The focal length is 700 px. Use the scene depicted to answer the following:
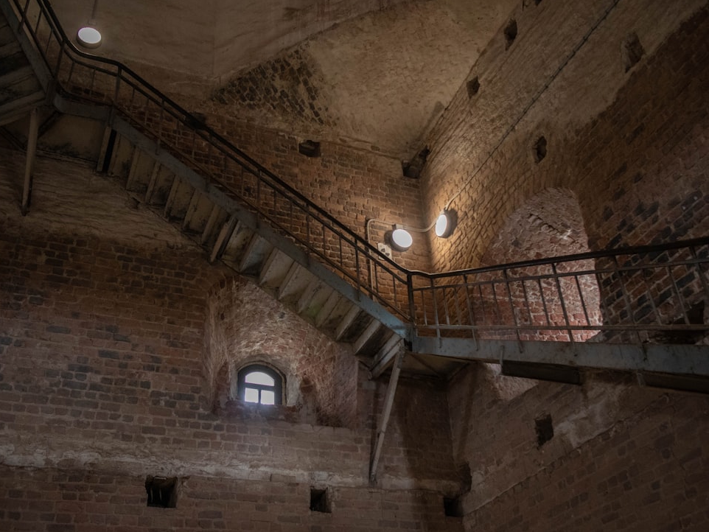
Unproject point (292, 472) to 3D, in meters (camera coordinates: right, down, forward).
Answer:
(-0.74, 2.45, 8.27)

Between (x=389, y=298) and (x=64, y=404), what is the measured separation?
4.65 m

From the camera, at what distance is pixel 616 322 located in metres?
7.17

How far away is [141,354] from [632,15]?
22.7 feet

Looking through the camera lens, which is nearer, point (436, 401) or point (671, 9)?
point (671, 9)

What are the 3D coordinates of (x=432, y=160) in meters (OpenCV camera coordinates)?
(1.34, -1.82, 12.04)

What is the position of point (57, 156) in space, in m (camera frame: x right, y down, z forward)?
(-4.02, -1.48, 9.47)

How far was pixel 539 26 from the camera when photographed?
31.6 ft

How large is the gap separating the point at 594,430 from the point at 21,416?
6.02 meters

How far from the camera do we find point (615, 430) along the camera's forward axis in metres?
6.88

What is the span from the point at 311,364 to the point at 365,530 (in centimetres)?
298

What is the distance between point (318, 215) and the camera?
10905 millimetres

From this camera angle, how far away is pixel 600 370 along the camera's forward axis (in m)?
6.85

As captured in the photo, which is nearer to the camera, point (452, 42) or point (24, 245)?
point (24, 245)

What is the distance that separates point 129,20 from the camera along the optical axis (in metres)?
11.0

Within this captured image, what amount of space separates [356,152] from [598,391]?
6212mm

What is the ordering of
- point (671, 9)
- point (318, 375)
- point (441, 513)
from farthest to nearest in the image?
point (318, 375) → point (441, 513) → point (671, 9)

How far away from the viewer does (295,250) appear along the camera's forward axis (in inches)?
328

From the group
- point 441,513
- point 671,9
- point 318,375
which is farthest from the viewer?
point 318,375

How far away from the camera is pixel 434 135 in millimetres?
12065

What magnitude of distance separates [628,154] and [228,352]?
20.2 ft

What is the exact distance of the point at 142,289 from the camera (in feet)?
29.1
